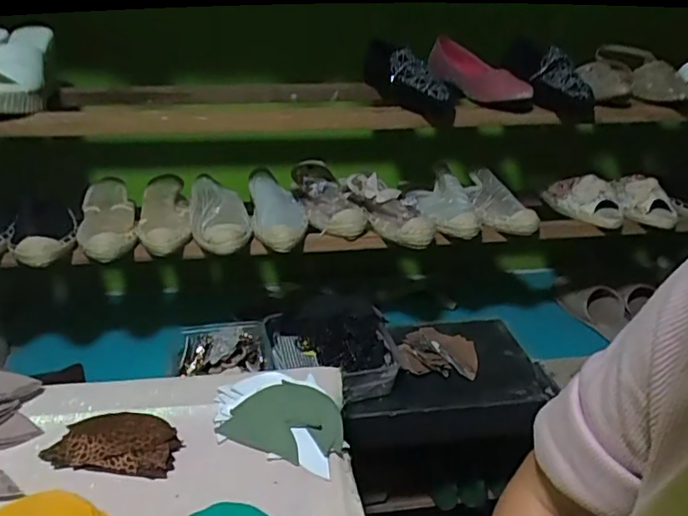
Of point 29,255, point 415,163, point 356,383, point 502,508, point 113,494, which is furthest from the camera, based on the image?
point 415,163

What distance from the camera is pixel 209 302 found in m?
1.213

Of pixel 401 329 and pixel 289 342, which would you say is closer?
pixel 289 342

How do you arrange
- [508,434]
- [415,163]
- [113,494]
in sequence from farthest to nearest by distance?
[415,163] → [508,434] → [113,494]

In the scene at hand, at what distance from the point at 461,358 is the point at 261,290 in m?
0.472

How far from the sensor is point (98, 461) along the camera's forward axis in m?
0.602

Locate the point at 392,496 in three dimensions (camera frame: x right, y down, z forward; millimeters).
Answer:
(99, 493, 1146)

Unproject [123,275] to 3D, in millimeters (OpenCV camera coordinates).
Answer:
(-441, 34, 1111)

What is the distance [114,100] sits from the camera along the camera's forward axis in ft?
2.678

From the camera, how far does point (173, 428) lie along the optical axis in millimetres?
651

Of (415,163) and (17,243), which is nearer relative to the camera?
(17,243)

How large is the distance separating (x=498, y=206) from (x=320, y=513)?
0.550 m

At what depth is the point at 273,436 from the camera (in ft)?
2.114

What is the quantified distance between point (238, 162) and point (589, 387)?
828 millimetres

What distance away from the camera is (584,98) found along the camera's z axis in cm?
79.3

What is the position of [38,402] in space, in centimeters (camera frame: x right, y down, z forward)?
(-36.7, 17.3, 66.6)

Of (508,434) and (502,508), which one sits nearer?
(502,508)

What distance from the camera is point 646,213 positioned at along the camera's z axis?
91.9 cm

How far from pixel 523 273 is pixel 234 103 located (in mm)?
810

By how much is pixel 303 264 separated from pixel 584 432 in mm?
881

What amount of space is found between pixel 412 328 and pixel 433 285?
0.210 metres

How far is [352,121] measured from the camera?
0.830m

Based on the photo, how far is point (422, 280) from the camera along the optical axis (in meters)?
1.272
